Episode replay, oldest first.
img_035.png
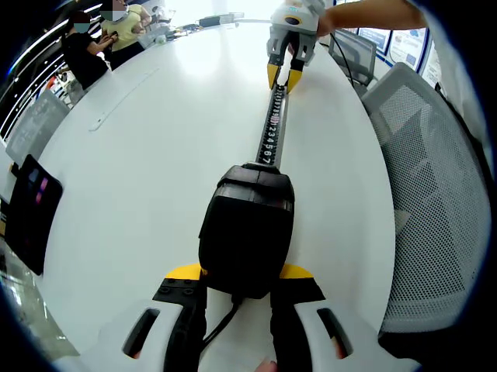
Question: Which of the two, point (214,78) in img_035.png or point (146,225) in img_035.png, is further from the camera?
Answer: point (214,78) in img_035.png

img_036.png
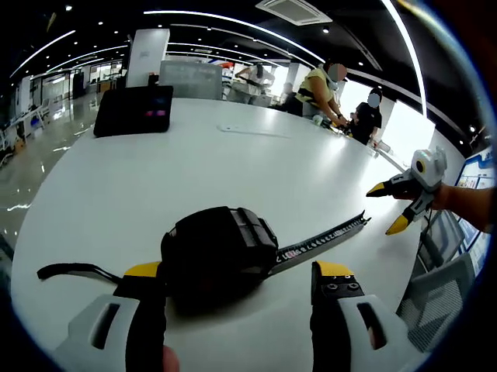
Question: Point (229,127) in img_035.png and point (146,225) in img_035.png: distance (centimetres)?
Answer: around 17.0 cm

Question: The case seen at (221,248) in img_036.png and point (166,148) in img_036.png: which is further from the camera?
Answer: point (166,148) in img_036.png

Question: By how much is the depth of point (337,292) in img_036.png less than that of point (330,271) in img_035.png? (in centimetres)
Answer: 6.9 cm

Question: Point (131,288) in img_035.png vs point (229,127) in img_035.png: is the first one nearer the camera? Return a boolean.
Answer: true

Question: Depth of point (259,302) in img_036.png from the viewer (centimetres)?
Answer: around 13.6 cm

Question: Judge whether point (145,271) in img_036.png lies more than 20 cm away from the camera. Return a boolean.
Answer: false

